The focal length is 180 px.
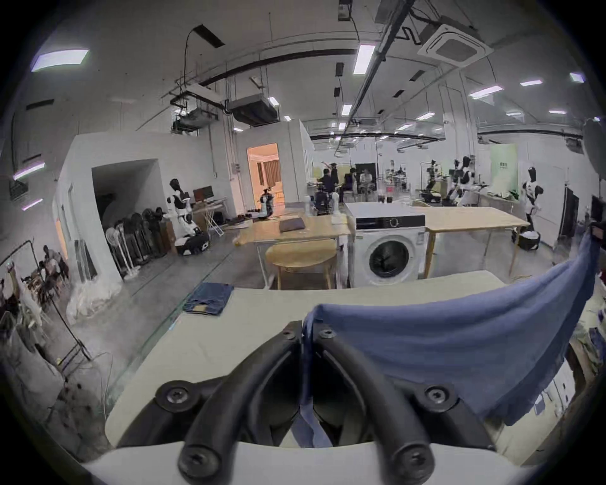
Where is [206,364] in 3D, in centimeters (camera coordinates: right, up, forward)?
(-37.9, -47.6, 53.2)

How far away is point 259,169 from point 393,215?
5971mm

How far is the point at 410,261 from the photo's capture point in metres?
1.314

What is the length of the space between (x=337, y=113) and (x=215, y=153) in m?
5.719

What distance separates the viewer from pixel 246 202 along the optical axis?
618.3cm

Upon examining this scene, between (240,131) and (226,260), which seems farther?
(240,131)

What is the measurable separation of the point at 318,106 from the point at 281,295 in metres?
8.748

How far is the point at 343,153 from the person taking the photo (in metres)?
6.873

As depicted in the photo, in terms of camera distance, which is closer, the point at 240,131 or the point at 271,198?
the point at 271,198

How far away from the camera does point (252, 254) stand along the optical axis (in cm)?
288.8

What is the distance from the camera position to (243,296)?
0.971 m

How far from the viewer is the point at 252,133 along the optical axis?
5265 mm

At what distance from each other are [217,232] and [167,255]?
138.3 cm

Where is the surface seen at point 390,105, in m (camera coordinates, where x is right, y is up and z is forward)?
(3.938, 6.189, 5.917)

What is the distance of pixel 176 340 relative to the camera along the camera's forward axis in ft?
2.052

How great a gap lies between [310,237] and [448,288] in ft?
3.227

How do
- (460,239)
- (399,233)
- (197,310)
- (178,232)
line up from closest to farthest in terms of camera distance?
(197,310) < (399,233) < (460,239) < (178,232)

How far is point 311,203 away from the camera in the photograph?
270.5 centimetres

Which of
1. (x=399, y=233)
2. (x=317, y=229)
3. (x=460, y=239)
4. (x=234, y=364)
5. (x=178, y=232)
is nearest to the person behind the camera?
(x=234, y=364)

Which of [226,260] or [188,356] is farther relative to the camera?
[226,260]

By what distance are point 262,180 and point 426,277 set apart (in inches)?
242.27

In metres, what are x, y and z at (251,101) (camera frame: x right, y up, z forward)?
(-1.357, 3.723, 3.640)

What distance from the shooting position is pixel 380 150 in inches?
244.83
